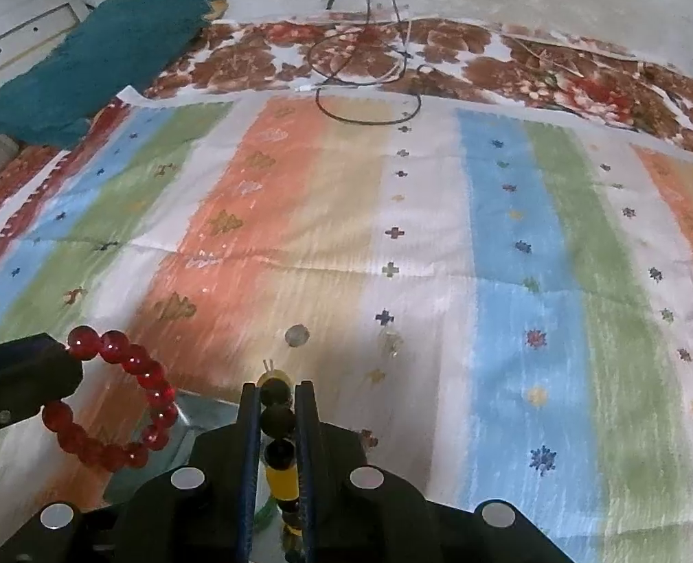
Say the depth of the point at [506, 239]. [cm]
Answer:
Depth: 43.5 cm.
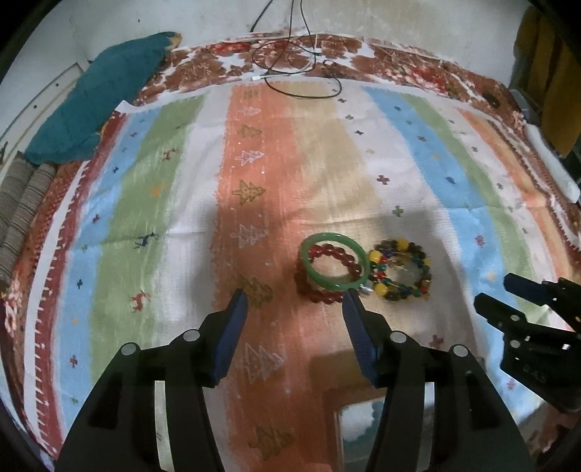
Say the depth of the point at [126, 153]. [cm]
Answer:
Depth: 32.6 cm.
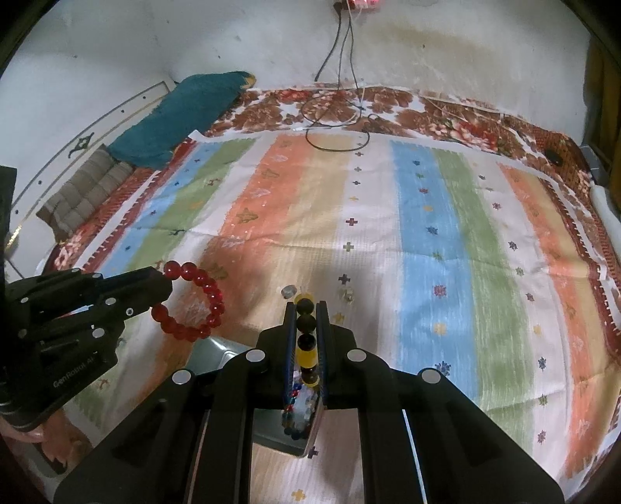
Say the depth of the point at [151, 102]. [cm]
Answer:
Depth: 78.3 cm.
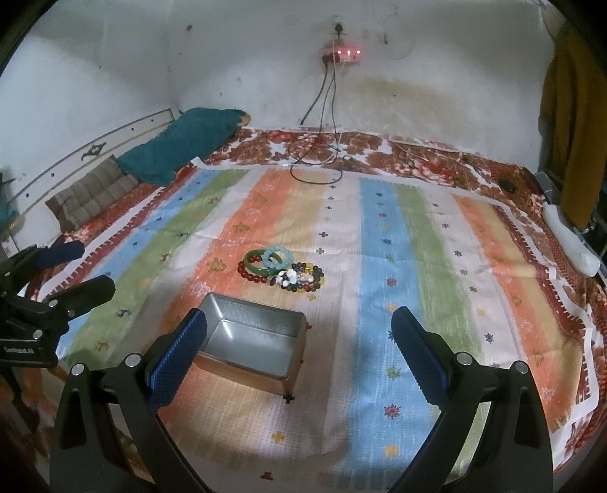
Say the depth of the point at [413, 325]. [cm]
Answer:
Depth: 9.3 cm.
